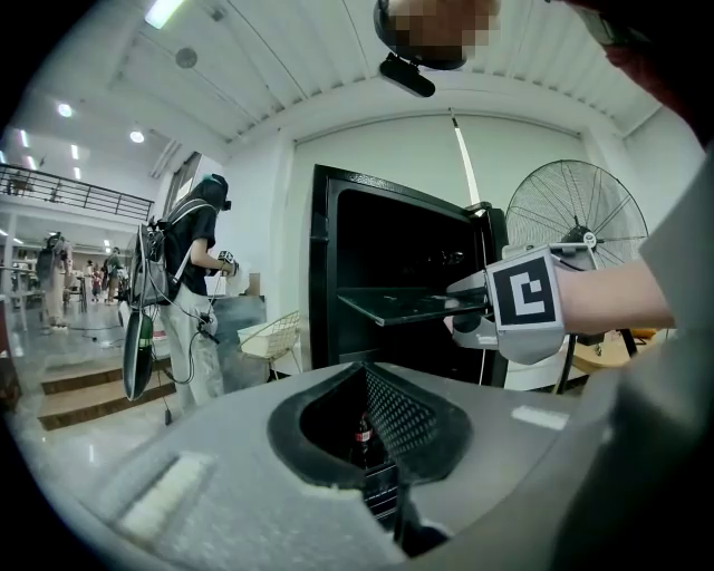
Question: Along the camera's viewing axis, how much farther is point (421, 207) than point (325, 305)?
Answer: 0.07 metres

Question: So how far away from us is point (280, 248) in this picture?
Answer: 1.49 metres

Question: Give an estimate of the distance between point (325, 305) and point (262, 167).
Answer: 2.02 metres

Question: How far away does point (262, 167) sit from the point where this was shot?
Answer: 1.45 metres

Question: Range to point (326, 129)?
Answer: 1.44 metres

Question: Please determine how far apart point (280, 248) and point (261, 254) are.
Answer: 0.19 metres

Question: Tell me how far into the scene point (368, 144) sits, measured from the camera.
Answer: 1.34 metres

